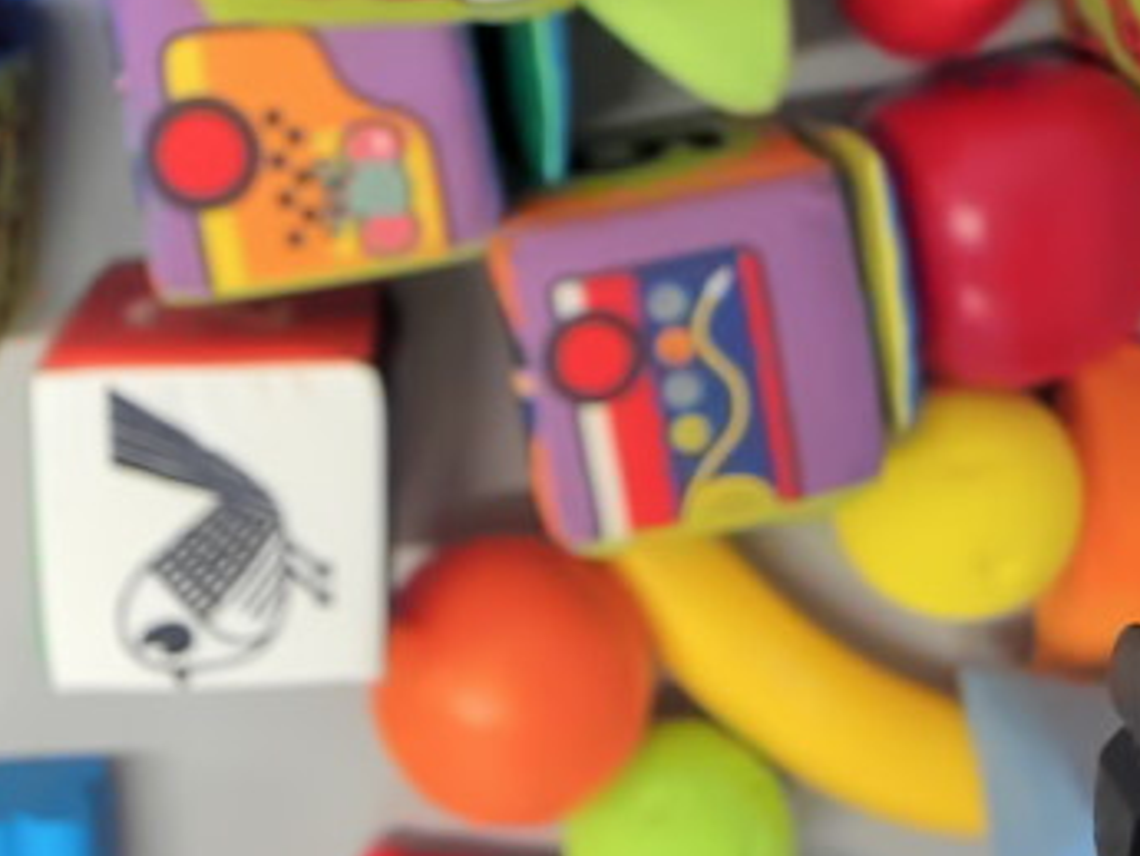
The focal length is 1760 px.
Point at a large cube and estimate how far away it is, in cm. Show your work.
Pixel: (302, 160)
Opposite edges: (126, 131), (475, 76)
Apparent size = sqrt((475 - 126)^2 + (131 - 76)^2) = 353 px
Real size: about 7.2 cm
Depth = focal length * real size / apparent size = 1760 * 7.2 / 353 = 35.9 cm
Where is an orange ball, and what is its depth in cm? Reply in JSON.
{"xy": [517, 689], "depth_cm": 41.0}
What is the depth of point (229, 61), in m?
0.36
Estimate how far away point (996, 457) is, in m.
0.41
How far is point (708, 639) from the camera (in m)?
0.44
